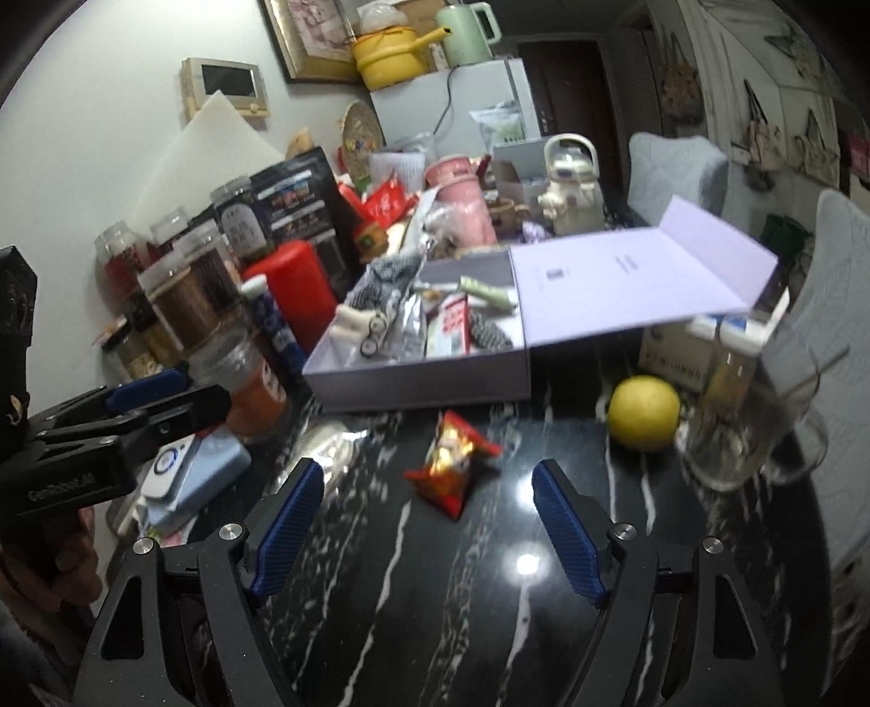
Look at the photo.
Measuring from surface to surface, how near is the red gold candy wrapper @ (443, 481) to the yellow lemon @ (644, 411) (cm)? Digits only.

8.4

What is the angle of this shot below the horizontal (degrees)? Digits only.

36

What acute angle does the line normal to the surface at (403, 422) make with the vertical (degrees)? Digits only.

0

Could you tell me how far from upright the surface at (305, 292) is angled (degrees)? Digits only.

0

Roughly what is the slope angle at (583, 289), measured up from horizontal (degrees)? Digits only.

5

